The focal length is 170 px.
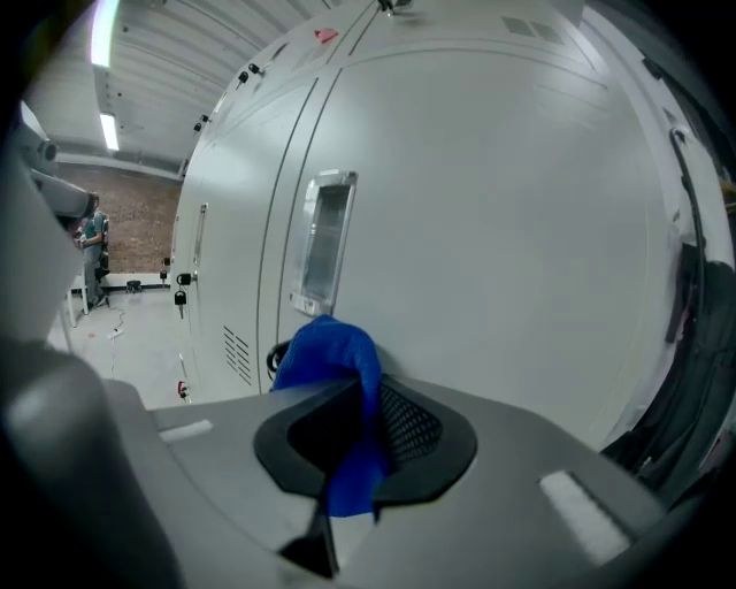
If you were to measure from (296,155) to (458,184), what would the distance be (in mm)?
136

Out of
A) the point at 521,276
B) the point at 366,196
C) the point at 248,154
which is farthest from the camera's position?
the point at 248,154

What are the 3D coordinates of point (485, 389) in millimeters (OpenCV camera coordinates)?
(65, 56, 80)

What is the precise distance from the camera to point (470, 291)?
8.2cm

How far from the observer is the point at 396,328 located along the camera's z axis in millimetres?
99

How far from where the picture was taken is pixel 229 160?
17.9 centimetres

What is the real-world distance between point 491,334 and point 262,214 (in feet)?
0.66

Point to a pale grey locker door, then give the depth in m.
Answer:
(495,208), 0.074 m

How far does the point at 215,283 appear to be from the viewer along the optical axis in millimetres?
194

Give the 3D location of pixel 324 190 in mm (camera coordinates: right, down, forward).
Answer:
(-33, -72, 113)

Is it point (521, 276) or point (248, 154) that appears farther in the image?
point (248, 154)

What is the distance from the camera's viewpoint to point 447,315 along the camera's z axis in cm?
8.7

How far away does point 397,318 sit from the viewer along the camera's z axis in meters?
0.10

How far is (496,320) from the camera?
7.7 cm

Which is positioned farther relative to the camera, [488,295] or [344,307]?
[344,307]

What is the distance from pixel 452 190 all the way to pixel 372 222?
4.9 centimetres

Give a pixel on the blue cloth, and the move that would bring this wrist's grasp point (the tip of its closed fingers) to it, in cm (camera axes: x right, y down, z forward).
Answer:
[331,360], offset (-1.8, -0.8, 0.0)

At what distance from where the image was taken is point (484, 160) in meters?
0.07

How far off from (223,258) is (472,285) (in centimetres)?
25.9
